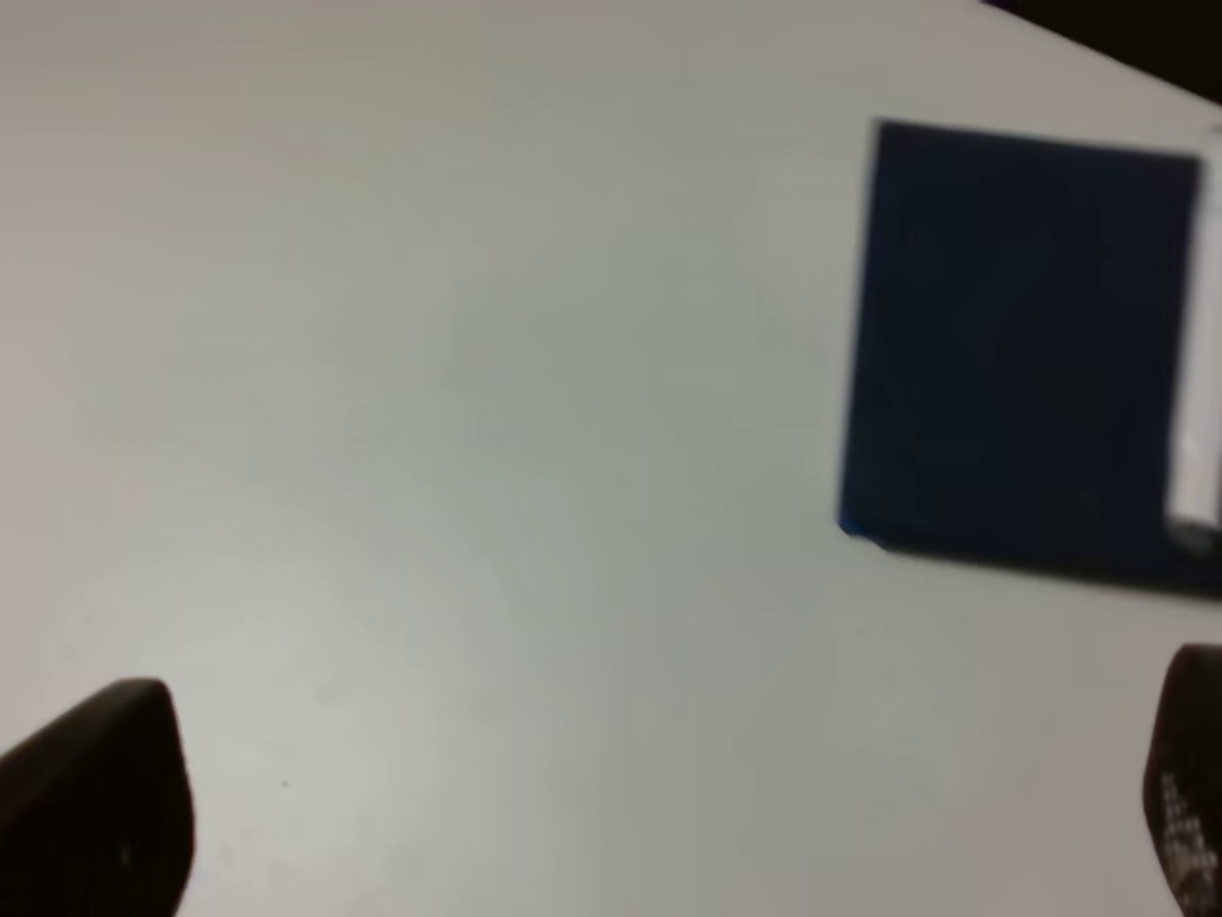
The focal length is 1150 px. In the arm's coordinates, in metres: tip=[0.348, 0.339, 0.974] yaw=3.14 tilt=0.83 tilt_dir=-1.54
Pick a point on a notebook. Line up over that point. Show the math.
Notebook: at (1022, 344)
Spot straight below the gripper: (663, 905)
Error right in the picture: about 0.127 m
Error up in the picture: about 0.176 m
Picture right, in the arm's axes = (cos(yaw), sin(yaw)) = (cos(3.14), sin(3.14)) = (-1.000, 0.002)
Picture up, in the arm's axes = (-sin(yaw), cos(yaw)) = (-0.002, -1.000)
Move = error right * picture right + error up * picture up = 0.127 * (-1.000, 0.002) + 0.176 * (-0.002, -1.000) = (-0.127, -0.176) m
Target = tip + move = (0.348, 0.339) + (-0.127, -0.176) = (0.221, 0.163) m
Distance to move = sqrt((-0.127)^2 + (-0.176)^2) = 0.217 m
Lined up already (within 0.02 m)? 0.217 >= 0.02, so no
